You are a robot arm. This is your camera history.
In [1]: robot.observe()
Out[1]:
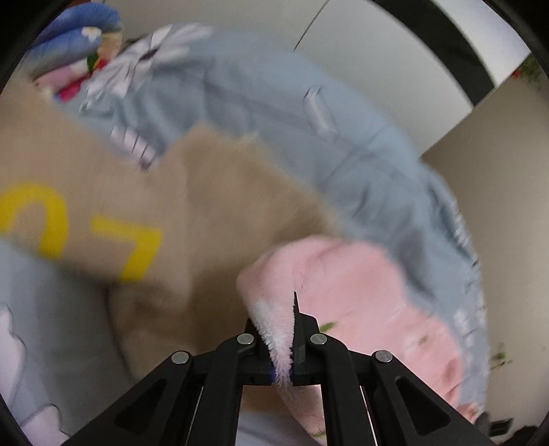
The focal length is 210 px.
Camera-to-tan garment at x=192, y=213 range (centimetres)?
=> About 21.7 cm.
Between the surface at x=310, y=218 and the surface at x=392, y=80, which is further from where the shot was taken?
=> The surface at x=392, y=80.
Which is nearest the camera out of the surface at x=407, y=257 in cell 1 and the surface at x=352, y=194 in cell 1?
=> The surface at x=352, y=194 in cell 1.
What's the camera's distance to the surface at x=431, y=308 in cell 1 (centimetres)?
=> About 36.1 cm.
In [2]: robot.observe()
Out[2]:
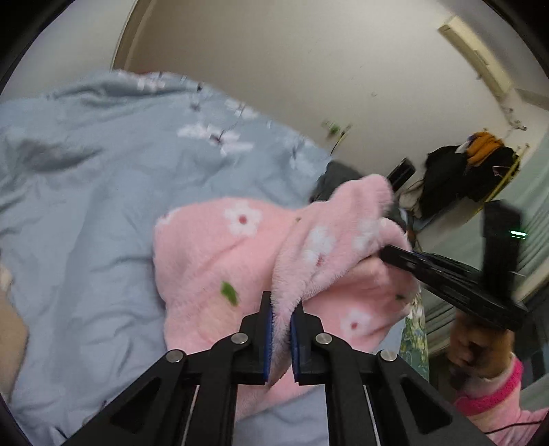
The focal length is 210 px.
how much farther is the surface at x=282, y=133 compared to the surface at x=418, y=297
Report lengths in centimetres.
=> About 16.3 cm.
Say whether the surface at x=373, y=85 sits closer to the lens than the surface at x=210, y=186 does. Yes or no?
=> No.
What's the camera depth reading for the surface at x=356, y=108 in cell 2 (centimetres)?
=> About 144.3 cm.
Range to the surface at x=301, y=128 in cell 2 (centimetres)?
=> About 169.7 cm.
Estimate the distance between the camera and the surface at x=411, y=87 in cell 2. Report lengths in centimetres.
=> About 113.6 cm.
